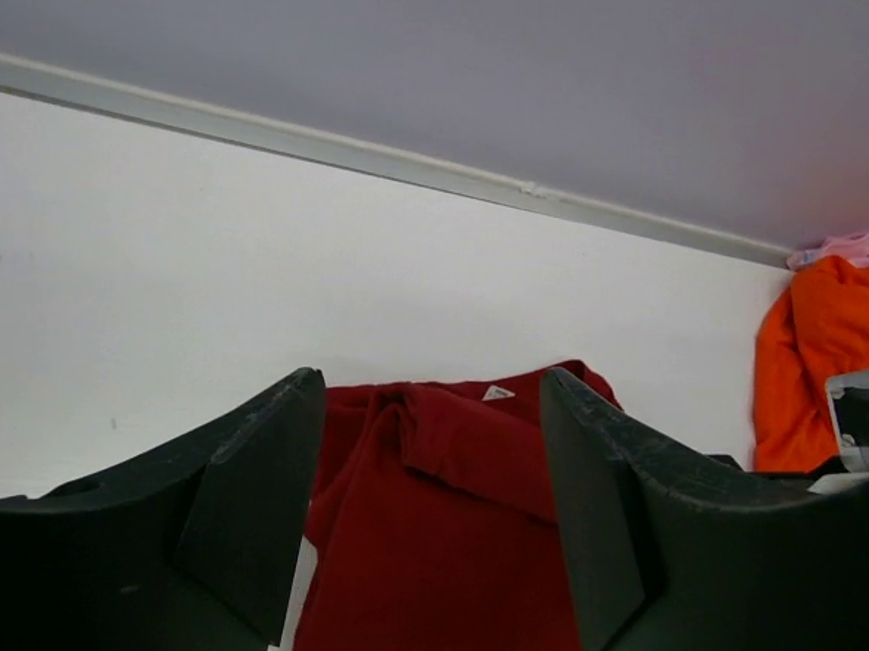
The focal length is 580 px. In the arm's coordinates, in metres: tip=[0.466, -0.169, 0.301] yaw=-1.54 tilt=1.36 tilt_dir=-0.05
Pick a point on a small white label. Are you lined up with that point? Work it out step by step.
Small white label: pixel (495, 393)
Spot straight below the gripper: (303, 513)
Error right in the image: about 0.137 m
Error up in the image: about 0.093 m
Image right, in the arm's axes = (cos(yaw), sin(yaw)) = (cos(-1.54), sin(-1.54)) = (0.031, -1.000)
Image up, in the arm's axes = (-sin(yaw), cos(yaw)) = (1.000, 0.031)
Move = error right * image right + error up * image up = 0.137 * (0.031, -1.000) + 0.093 * (1.000, 0.031) = (0.097, -0.134) m
Goal = tip + move = (0.466, -0.169) + (0.097, -0.134) = (0.563, -0.303) m
Length of the move = sqrt(0.097^2 + (-0.134)^2) = 0.165 m
Lined up (within 0.02 m)? 0.165 >= 0.02, so no
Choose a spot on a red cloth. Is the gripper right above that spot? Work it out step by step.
Red cloth: pixel (432, 532)
Spot straight below the gripper: (303, 513)
Error right in the image: about 0.082 m
Error up in the image: about -0.013 m
Image right, in the arm's axes = (cos(yaw), sin(yaw)) = (cos(-1.54), sin(-1.54)) = (0.031, -1.000)
Image up, in the arm's axes = (-sin(yaw), cos(yaw)) = (1.000, 0.031)
Move = error right * image right + error up * image up = 0.082 * (0.031, -1.000) + (-0.013) * (1.000, 0.031) = (-0.010, -0.082) m
Goal = tip + move = (0.466, -0.169) + (-0.010, -0.082) = (0.456, -0.251) m
Length of the move = sqrt((-0.010)^2 + (-0.082)^2) = 0.083 m
Lined up (within 0.02 m)? 0.083 >= 0.02, so no
